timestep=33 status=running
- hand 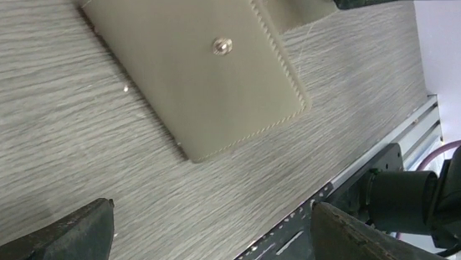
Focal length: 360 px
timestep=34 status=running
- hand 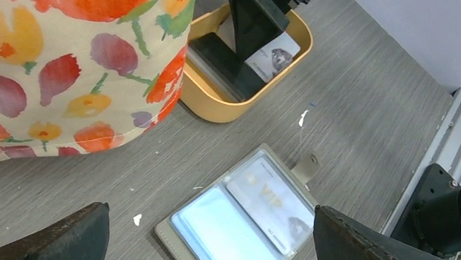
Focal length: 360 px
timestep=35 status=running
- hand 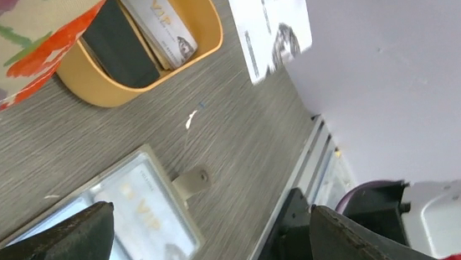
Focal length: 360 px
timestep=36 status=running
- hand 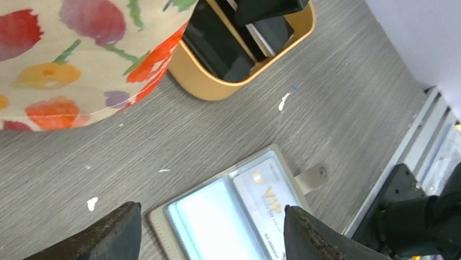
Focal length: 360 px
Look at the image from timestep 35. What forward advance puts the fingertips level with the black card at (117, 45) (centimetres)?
Approximately 18.7cm.
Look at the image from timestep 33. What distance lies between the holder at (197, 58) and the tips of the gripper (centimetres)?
roughly 7.9cm
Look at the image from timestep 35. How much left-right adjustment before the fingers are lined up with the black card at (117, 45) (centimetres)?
Roughly 7.9cm left for the black card at (117, 45).
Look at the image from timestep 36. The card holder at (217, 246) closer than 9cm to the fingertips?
no
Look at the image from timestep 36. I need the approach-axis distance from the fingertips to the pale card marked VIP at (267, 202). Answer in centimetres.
Something like 10.9cm.
